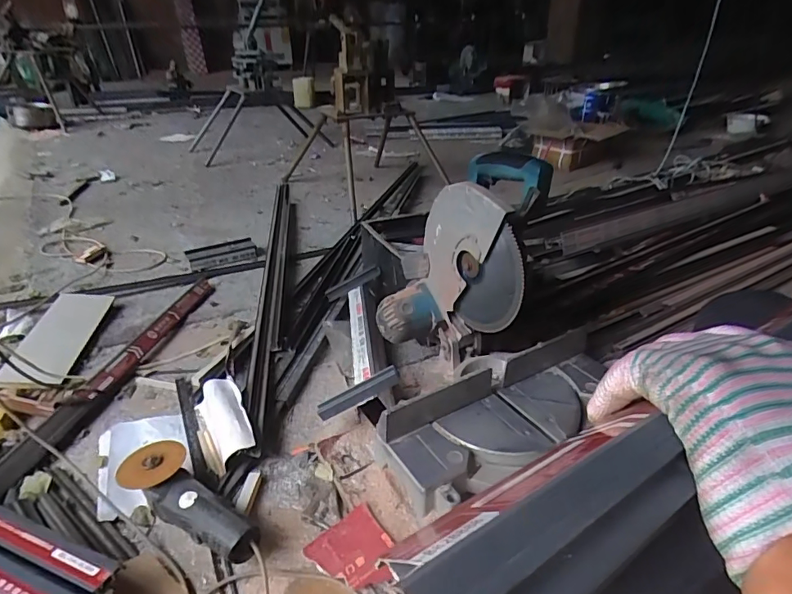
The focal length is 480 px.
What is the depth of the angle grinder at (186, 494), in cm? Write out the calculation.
Opposite edges: (131, 453), (252, 556)
Actual size ≈ 25.1 cm
Apparent size = √((252 - 131)² + (556 - 453)²) = 159 px
Depth = focal length · actual size / apparent size = 480 · 25.1 / 159 = 75.8 cm
